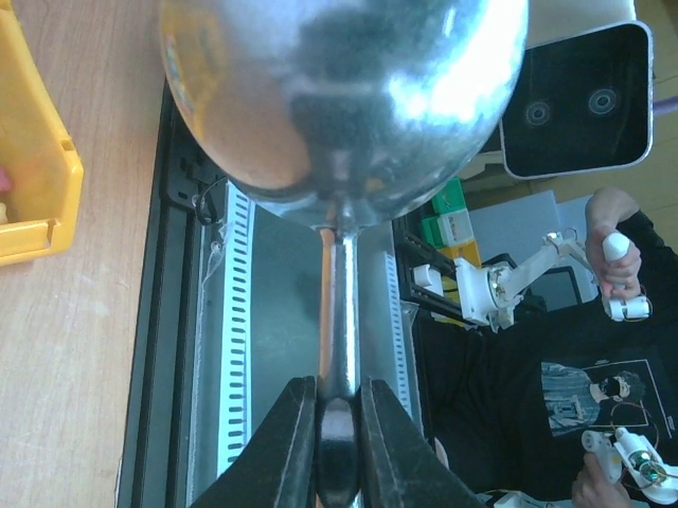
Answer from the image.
- sensor-to-surface at x=104, y=404 distance: 31 centimetres
- estimated depth of the surface at x=535, y=270: 96 centimetres
- larger camera distance the surface at x=148, y=187 or the surface at x=440, y=340: the surface at x=440, y=340
- more remote of the surface at x=449, y=332 and the surface at x=256, y=364: the surface at x=449, y=332
- distance the surface at x=440, y=340 to the surface at x=148, y=187: 82 centimetres
